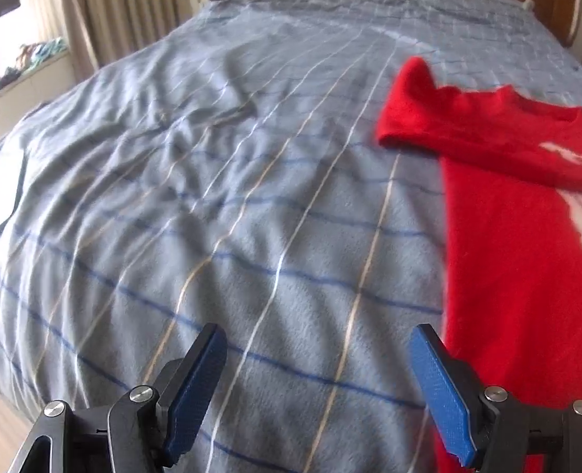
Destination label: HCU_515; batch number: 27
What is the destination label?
HCU_515
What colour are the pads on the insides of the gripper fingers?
Blue
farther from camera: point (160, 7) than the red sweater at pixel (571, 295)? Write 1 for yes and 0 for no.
1
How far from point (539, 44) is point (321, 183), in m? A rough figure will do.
~1.21 m
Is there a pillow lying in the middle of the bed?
No
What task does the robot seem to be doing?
Folding clothing on a bed
